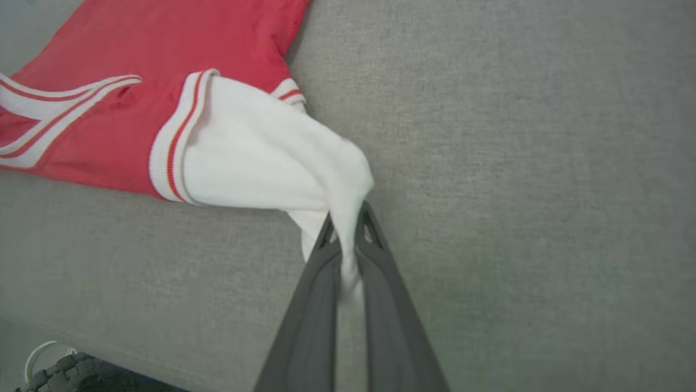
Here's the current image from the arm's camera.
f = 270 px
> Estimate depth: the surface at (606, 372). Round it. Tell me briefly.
Approximately 10 cm.
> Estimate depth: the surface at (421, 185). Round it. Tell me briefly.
Approximately 14 cm.
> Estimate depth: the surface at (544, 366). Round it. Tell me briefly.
Approximately 11 cm.
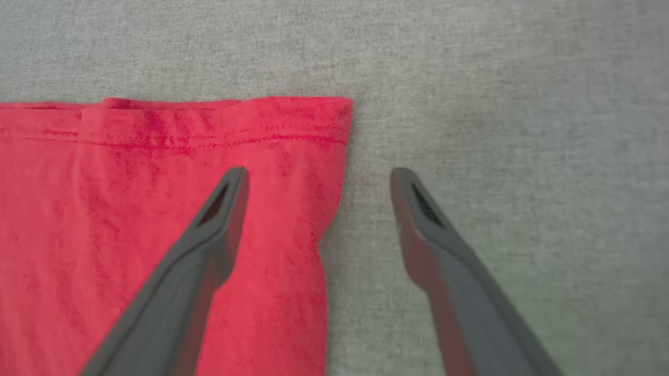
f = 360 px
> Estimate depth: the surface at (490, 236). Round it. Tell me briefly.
Approximately 14 cm.
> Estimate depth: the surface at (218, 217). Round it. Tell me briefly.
Approximately 9 cm.
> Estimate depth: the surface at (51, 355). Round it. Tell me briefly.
Approximately 17 cm.
